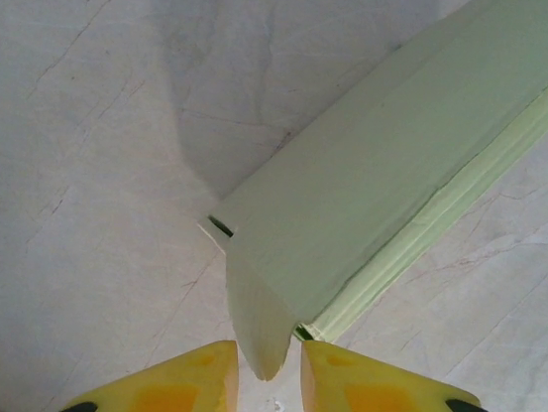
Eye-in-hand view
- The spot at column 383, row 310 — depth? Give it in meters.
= 0.238
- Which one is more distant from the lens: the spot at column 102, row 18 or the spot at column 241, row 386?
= spot at column 241, row 386
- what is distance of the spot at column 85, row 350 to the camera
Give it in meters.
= 0.202
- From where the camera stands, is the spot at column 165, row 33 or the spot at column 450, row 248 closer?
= spot at column 165, row 33
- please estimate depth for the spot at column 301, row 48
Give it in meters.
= 0.213
